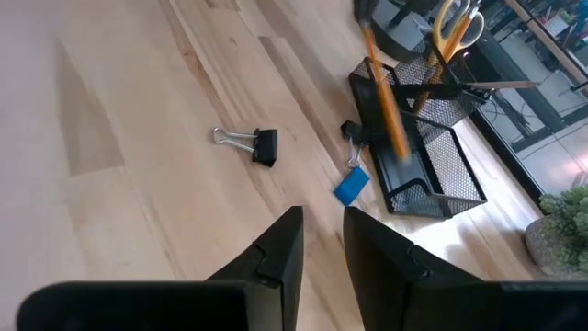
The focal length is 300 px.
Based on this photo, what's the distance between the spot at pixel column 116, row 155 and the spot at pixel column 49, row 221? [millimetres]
~54 millimetres.
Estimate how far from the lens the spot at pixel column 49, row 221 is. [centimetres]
~16.3 centimetres.
